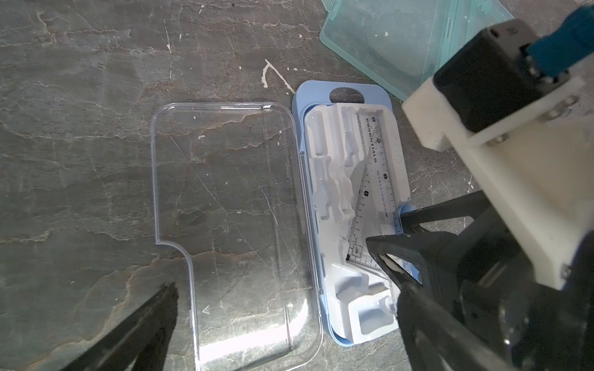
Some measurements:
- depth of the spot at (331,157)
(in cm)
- 18.2 centimeters.
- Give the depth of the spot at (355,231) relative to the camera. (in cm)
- 18.9 centimeters.
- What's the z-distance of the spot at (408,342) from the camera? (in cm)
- 9.3 centimeters.
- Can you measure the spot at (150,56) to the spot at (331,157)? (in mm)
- 152 millimeters.
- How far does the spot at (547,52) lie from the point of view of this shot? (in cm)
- 7.9 centimeters.
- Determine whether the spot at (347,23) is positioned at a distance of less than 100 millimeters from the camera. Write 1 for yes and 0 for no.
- 0
